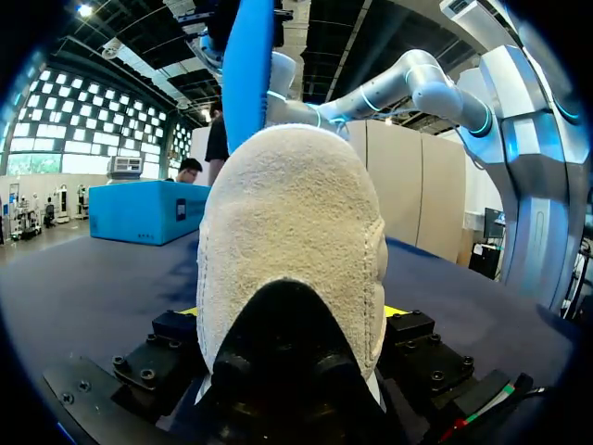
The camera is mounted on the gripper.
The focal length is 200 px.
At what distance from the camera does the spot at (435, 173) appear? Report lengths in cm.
Roughly 202.9cm from the viewpoint.

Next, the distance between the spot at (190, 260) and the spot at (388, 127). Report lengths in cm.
I get 249.0cm.

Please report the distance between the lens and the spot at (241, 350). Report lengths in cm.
Around 4.5cm.

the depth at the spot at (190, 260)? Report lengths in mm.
Somewhere near 296mm.

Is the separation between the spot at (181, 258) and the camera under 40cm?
yes

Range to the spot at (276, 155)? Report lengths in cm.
6.1cm or so.

